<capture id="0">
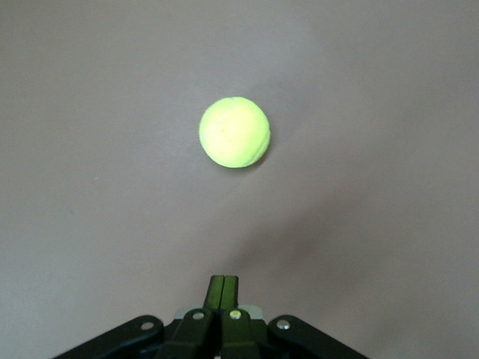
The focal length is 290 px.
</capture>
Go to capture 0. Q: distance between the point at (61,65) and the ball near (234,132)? 8.0 inches
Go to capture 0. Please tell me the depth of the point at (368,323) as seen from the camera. 12.5 inches
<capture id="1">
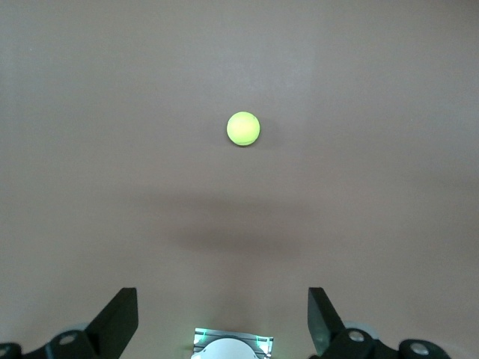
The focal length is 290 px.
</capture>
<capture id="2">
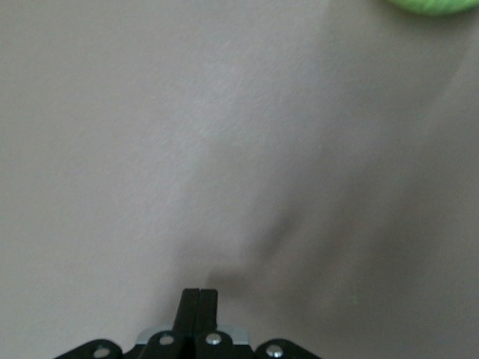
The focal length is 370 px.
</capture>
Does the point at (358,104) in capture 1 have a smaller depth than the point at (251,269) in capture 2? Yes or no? no
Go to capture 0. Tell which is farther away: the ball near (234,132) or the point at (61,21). the point at (61,21)
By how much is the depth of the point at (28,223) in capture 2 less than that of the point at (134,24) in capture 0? 4.2 inches
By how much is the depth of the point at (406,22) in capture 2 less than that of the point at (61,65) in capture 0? 5.1 inches
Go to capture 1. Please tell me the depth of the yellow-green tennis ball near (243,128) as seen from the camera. 22.2 inches
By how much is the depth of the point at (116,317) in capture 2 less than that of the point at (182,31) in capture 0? 4.3 inches
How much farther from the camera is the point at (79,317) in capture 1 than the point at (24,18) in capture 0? 16.2 inches
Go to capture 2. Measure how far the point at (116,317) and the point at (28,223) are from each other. 2.7 inches
